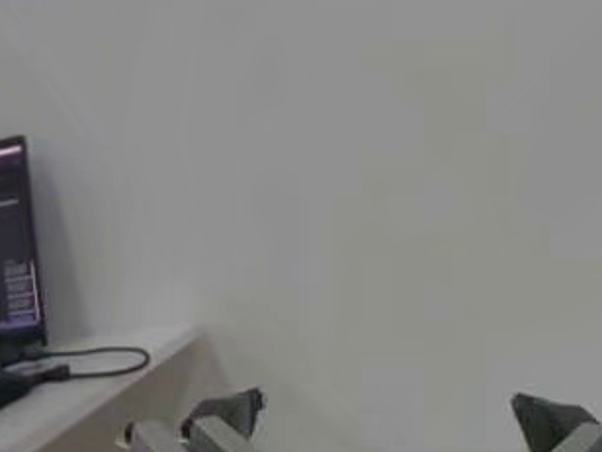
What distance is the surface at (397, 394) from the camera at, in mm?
About 714 mm from the camera.
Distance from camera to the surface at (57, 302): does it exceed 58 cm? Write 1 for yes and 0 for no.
1
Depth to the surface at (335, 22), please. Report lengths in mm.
The surface at (335, 22) sits about 699 mm away.
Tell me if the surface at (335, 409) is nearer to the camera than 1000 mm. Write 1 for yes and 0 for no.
1
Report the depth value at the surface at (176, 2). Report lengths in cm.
74.7 cm, roughly.
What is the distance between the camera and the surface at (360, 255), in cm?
Somewhere near 71.2 cm.
